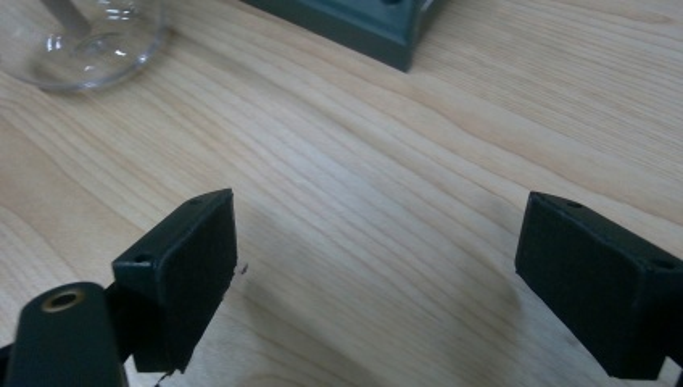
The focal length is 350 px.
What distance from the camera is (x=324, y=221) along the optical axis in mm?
118

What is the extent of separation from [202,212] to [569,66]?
0.524 ft

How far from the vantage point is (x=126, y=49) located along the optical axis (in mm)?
149

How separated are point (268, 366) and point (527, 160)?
0.111m

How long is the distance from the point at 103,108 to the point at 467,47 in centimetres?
16.1

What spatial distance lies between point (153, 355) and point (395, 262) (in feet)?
0.228

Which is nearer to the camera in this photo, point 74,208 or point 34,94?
point 74,208

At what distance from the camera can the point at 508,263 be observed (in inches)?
4.26

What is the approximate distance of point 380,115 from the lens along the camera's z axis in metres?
0.140

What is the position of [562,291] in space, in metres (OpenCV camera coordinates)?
(0.049, 0.022, 0.077)

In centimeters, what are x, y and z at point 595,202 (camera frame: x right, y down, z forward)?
(8.6, 0.3, 11.8)

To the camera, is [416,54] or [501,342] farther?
[416,54]

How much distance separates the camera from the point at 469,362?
95 mm

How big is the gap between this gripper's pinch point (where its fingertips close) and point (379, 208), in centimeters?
0.8

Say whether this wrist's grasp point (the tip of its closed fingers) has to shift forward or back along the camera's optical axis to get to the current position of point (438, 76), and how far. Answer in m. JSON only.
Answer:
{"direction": "forward", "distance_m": 0.037}

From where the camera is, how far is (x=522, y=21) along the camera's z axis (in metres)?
0.166

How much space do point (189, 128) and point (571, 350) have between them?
149 mm

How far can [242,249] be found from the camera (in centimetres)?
11.4

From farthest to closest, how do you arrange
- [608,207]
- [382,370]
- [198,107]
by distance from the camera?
1. [198,107]
2. [608,207]
3. [382,370]

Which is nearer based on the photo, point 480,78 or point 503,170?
point 503,170

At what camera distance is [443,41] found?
16.1 cm

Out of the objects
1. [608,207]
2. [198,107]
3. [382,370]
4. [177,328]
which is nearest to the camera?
[177,328]

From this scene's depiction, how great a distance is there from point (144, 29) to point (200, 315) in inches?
5.70

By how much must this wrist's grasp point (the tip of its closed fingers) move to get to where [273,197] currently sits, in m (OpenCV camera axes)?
(-0.033, -0.005, 0.010)

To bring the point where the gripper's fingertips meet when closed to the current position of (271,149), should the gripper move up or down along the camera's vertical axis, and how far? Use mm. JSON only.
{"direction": "up", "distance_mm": 23}

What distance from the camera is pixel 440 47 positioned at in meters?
0.159

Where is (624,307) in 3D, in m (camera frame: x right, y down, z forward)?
(0.051, 0.021, 0.063)
